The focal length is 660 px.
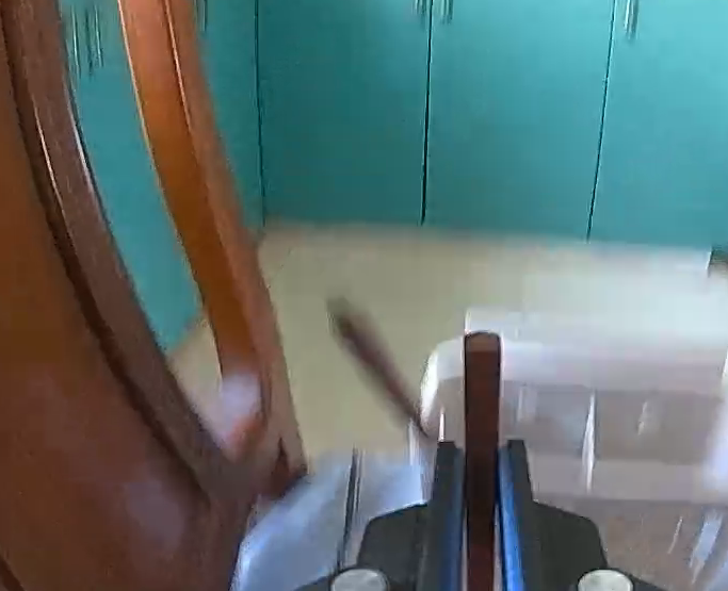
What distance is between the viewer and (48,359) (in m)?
0.214

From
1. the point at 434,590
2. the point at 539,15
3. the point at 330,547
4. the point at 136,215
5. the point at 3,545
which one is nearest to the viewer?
the point at 434,590

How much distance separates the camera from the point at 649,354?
0.924 feet

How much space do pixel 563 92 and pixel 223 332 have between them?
129.8cm

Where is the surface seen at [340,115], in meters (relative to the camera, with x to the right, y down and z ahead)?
(-0.065, -0.439, 1.572)

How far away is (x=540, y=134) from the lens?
59.51 inches

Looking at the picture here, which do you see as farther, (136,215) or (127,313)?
(136,215)

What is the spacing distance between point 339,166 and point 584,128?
0.614 m

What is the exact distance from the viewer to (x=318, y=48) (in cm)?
149.7

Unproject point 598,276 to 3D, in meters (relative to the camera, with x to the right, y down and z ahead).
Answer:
(0.581, -0.049, 1.567)

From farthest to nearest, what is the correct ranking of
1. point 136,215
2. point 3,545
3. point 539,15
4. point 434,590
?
point 539,15, point 136,215, point 3,545, point 434,590

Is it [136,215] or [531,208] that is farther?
[531,208]

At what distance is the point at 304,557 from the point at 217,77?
1.157 m

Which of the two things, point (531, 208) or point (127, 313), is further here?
point (531, 208)

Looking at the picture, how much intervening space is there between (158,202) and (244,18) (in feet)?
1.798

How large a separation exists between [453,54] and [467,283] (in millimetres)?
546

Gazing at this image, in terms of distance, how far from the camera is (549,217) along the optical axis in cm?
161.9

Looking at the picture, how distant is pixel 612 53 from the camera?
1376mm

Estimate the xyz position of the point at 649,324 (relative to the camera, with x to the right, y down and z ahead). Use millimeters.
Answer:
(639, 65, 1380)

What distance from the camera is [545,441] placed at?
0.307 m

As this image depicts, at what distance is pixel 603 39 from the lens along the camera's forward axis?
1364 mm

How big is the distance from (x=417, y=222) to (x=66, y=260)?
1489 mm

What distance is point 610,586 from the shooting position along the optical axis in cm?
7.2
